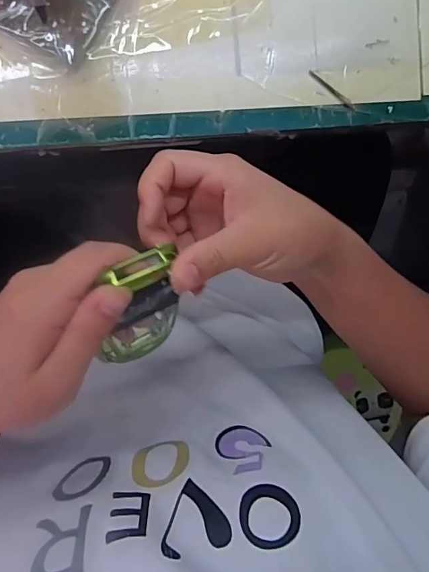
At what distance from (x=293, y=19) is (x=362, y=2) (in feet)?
0.167

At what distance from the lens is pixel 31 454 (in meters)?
0.313

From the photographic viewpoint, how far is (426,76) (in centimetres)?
30.9

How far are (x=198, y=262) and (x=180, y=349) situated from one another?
0.185m

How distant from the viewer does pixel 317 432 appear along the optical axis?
30.9cm

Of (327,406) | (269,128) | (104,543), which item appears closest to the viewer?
(104,543)

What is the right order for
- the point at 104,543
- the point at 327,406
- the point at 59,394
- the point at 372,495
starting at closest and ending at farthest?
the point at 59,394
the point at 104,543
the point at 372,495
the point at 327,406

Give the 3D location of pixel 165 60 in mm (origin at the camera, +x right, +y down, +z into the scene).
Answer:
(-33, -151, 274)

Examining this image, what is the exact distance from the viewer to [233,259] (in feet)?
0.714

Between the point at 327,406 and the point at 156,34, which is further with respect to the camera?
the point at 327,406

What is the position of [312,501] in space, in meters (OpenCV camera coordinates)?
(0.053, 0.116, 0.255)

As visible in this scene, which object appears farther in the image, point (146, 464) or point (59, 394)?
point (146, 464)

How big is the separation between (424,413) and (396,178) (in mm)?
933

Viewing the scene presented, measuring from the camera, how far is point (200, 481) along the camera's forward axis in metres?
0.269

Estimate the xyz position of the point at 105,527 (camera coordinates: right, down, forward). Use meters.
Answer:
(-0.059, 0.127, 0.242)

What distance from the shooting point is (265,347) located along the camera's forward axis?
0.436 metres

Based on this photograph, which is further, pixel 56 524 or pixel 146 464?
pixel 146 464

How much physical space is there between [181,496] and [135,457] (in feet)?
0.154

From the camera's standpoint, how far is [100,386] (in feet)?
1.190

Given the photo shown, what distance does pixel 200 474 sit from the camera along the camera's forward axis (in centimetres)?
27.4

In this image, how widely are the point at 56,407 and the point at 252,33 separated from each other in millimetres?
262

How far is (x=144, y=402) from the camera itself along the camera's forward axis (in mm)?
349

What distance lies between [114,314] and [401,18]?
28.8 centimetres
